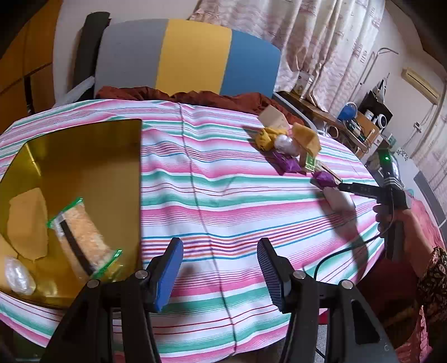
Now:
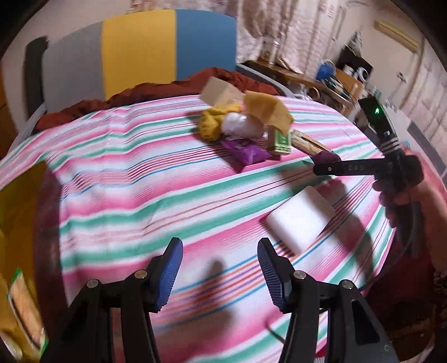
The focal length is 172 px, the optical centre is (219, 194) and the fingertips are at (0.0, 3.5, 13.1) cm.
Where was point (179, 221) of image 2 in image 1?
[246, 192]
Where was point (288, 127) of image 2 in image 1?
[316, 153]
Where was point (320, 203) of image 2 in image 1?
[332, 205]
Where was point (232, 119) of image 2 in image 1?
[283, 139]
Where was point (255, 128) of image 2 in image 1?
[296, 149]
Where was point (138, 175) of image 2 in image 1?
[213, 158]
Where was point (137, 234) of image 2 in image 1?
[217, 194]
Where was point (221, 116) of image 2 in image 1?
[274, 135]
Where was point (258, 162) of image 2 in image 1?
[292, 172]
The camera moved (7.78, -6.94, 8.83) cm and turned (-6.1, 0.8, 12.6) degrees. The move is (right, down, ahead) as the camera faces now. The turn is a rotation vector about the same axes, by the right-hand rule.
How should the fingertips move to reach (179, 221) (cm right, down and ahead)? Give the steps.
Match in image 1: (246, 192)
Lens distortion: small
With the camera's turn undone = (246, 192) rotated by (6.1, -0.8, -12.6) degrees = (241, 168)
Disparity in x = 241 - 179 = 62 px
Pixels from centre = 241 - 219 = 22 px
Depth = (focal length * move right - pixels from centre * move ahead) / disparity = (172 * 7.78 - 22 * 8.83) / 62 = (1338.16 - 194.26) / 62 = 1143.9 / 62 = 18.5 cm
Right of the camera: about -4.5 cm
Down from the camera: about 2.9 cm
From the fingertips = (right, down, depth) - fingertips = (-4.5, 2.9, 18.5) - (0.0, 3.5, 13.1) = (-4.5, -0.6, 5.4) cm
Would the fingertips close on that exact spot? no
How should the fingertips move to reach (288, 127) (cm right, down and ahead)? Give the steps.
Match in image 1: (316, 153)
Lens distortion: too large to triangulate
Depth: about 22.3 cm
Right of the camera: about 10.0 cm
Down from the camera: about -9.9 cm
From the fingertips = (right, down, depth) - fingertips = (10.0, -9.9, 22.3) - (0.0, 3.5, 13.1) = (10.0, -13.4, 9.2) cm
Would the fingertips close on that exact spot? no
